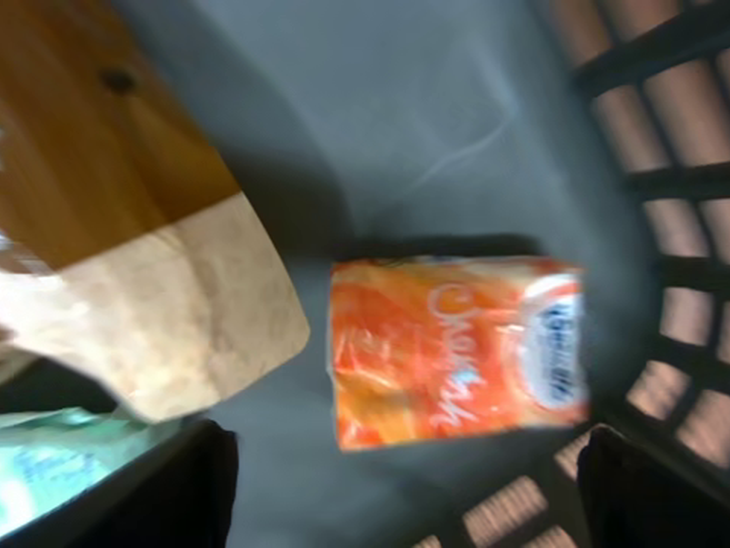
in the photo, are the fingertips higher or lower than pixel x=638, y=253 lower
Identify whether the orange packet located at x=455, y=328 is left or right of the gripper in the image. right
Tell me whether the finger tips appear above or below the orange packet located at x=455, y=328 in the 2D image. below
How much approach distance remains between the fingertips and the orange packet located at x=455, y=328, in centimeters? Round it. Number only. 5
